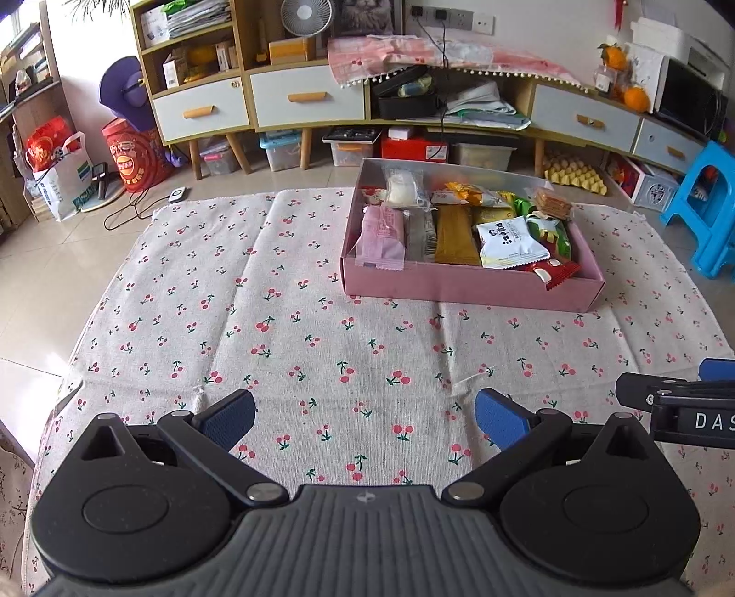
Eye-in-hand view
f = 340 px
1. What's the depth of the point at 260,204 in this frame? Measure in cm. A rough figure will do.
42 cm.
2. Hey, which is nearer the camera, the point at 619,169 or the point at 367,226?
The point at 367,226.
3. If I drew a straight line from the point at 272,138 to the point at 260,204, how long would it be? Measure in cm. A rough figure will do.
82 cm.
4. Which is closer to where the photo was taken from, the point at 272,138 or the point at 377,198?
The point at 377,198.
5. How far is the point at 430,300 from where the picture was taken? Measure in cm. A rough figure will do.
31 cm.
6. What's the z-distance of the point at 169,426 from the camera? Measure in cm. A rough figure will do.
8 cm.
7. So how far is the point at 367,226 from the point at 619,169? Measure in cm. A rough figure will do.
147 cm.
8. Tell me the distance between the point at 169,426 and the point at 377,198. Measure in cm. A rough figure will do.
33 cm.
